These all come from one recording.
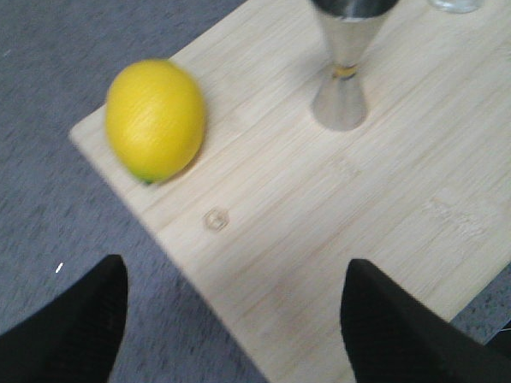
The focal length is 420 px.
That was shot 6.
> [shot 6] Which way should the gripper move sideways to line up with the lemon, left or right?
Left.
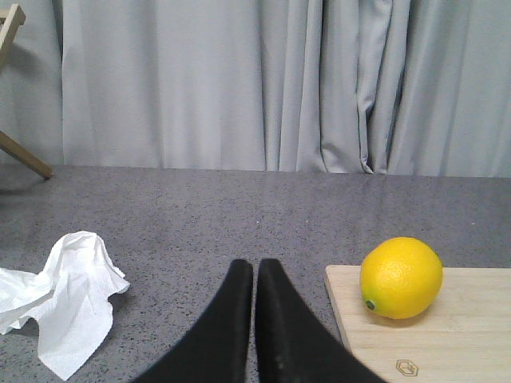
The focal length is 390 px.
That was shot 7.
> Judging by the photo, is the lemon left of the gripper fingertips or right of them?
Right.
